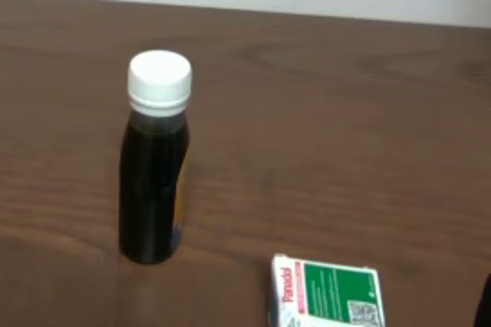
Q1. Find the true width of the white cap. Give it in inches. Roughly is fine.
A1. To grasp the white cap, the gripper must open about 1 inch.

Q2. With the gripper opened to 0.6 inches, will the small dark bottle fit between the fingers?
A2. No

Q3. distance camera the white cap
Give it in inches. Roughly is fine.
A3. The distance from the camera to the white cap is 11 inches.

